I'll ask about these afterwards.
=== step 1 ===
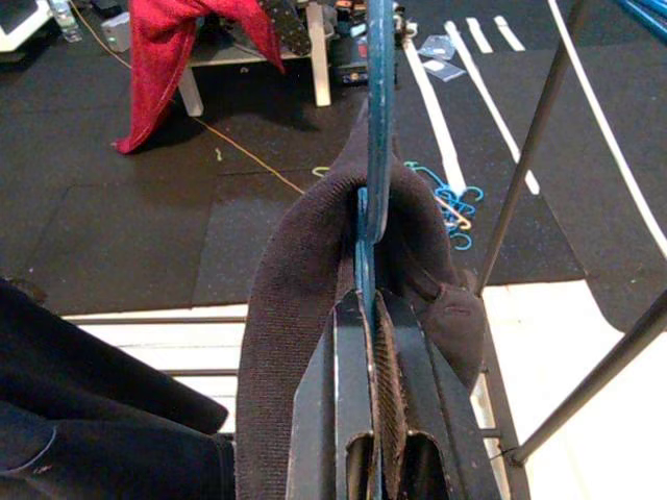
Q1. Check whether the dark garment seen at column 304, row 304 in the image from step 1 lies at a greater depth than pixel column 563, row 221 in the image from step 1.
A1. no

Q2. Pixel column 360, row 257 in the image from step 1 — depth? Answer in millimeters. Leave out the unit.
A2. 105

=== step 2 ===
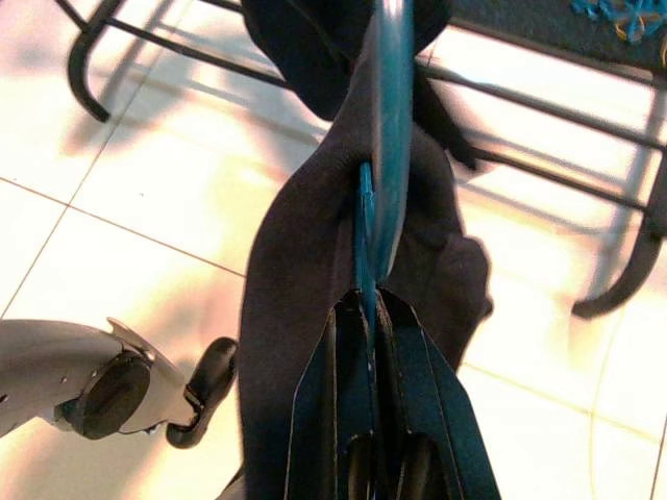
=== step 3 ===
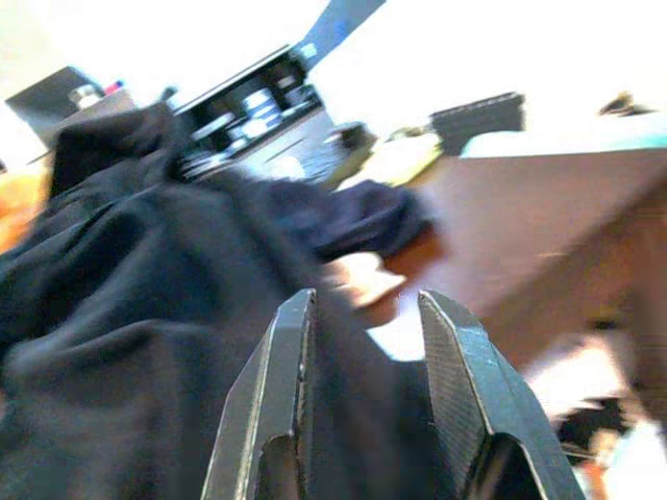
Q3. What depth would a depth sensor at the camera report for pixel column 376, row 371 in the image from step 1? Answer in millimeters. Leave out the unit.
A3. 77

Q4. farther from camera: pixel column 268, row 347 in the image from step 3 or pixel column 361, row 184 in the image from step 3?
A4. pixel column 361, row 184 in the image from step 3

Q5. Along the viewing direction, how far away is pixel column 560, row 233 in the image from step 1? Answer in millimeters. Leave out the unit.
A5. 1110

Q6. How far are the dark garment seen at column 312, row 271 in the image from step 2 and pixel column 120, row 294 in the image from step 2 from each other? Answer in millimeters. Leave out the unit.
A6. 790

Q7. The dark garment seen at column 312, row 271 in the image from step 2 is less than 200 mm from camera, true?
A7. yes

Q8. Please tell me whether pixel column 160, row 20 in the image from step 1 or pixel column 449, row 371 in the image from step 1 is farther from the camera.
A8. pixel column 160, row 20 in the image from step 1

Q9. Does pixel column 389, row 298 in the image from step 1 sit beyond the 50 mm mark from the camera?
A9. yes

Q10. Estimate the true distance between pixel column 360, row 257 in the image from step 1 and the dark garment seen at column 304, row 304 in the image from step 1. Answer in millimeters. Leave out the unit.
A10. 26

